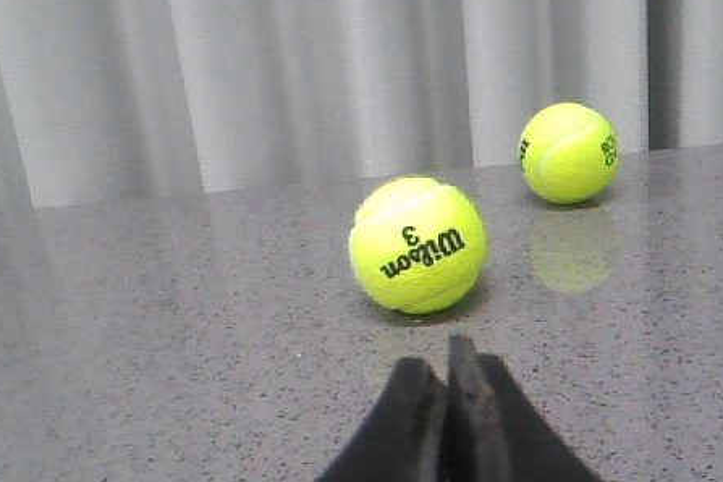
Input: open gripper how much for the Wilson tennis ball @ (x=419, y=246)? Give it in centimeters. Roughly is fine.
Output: 7 centimeters.
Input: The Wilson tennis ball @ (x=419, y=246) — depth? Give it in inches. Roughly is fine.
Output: 14 inches.
